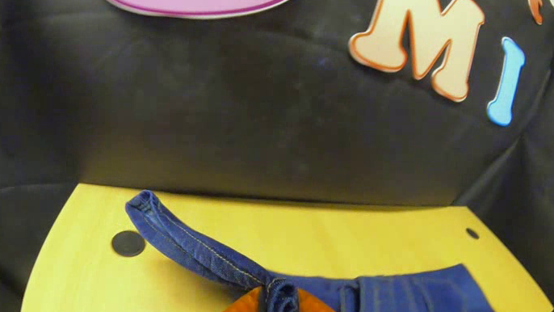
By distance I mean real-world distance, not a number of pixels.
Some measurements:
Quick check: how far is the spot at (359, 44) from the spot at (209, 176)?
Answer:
33.0 cm
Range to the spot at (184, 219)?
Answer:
38.9 cm
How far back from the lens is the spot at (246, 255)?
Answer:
35.5 cm
